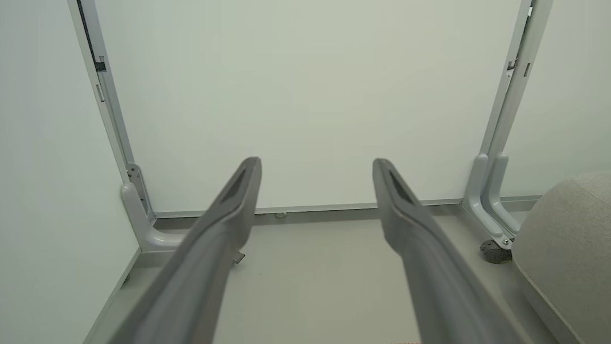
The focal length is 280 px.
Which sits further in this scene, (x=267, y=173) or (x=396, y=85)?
(x=267, y=173)

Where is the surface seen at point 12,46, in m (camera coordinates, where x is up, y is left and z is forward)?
(0.162, 0.382, 0.335)

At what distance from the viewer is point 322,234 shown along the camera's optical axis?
2.760 ft

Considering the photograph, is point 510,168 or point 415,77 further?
point 510,168

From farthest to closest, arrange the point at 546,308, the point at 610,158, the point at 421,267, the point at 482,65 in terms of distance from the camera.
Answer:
1. the point at 610,158
2. the point at 482,65
3. the point at 546,308
4. the point at 421,267

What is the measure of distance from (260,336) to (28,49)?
629 millimetres

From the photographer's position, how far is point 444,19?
604 millimetres

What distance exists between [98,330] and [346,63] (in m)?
0.78

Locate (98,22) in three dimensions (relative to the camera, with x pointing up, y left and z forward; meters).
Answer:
(0.307, 0.427, 0.543)

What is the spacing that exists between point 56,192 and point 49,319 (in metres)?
0.19

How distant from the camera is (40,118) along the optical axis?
0.39 meters

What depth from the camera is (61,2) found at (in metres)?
0.41

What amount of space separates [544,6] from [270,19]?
65.5 cm

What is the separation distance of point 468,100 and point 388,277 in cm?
50.2

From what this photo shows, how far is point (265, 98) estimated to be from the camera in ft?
2.16

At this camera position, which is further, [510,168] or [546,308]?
[510,168]

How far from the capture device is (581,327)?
1.477ft

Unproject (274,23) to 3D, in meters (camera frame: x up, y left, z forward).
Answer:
(0.320, 0.065, 0.578)

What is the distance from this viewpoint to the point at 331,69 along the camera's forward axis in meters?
0.64

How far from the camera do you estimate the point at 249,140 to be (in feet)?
2.33

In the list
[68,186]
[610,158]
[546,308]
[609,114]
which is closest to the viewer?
[68,186]

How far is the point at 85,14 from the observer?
0.53 m

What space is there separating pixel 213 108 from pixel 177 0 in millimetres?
235
